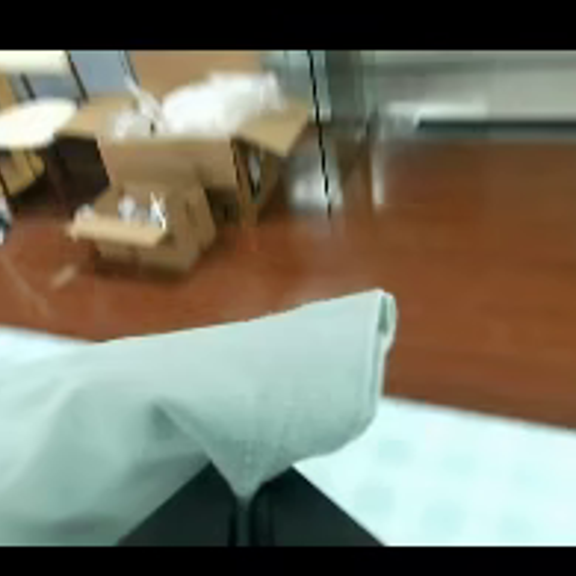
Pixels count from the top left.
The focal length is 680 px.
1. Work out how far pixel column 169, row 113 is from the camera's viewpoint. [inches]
103.6 in
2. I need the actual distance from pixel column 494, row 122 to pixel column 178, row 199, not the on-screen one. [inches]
52.6 in
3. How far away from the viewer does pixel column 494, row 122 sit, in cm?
288.0 cm
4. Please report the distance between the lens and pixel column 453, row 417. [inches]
32.0 in
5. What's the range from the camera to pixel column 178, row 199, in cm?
251.4 cm
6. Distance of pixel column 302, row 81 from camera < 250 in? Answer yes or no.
yes
